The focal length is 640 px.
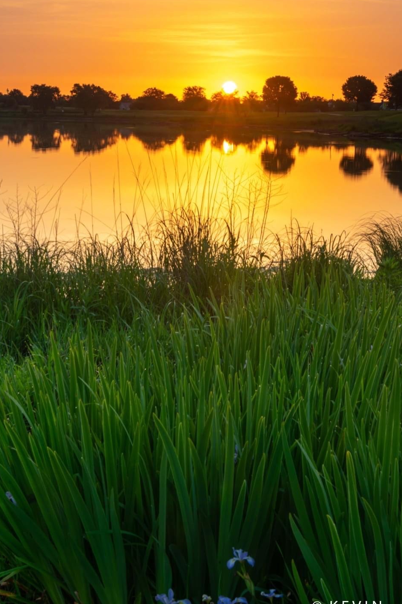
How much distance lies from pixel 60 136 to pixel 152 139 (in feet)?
37.9

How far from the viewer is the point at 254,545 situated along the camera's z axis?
1.58m

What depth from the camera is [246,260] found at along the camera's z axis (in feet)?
17.5

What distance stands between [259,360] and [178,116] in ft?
249

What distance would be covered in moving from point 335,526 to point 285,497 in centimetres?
41

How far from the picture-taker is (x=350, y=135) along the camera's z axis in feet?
228

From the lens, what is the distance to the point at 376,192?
29127 millimetres

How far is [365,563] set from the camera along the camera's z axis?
4.15 feet

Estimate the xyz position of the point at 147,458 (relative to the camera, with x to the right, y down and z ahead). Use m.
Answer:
(-0.14, 0.42, 1.75)

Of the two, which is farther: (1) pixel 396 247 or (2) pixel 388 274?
(1) pixel 396 247

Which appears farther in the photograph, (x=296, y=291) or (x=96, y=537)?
(x=296, y=291)

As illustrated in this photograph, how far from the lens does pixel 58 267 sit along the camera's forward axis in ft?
18.5

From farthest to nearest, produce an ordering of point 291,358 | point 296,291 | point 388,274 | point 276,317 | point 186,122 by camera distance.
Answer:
point 186,122 → point 388,274 → point 296,291 → point 276,317 → point 291,358

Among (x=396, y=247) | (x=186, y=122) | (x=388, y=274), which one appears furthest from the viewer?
(x=186, y=122)

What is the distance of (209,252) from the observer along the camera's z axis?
5400mm

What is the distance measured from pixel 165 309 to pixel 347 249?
3.60 meters

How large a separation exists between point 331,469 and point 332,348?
84cm

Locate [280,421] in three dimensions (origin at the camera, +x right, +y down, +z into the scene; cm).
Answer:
(22, 33, 179)

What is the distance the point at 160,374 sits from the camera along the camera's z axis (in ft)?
7.22

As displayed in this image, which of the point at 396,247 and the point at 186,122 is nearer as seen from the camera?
the point at 396,247

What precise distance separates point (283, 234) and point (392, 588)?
828 cm

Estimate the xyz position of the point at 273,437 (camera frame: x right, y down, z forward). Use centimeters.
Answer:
(19, 36, 171)

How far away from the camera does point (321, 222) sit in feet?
68.0
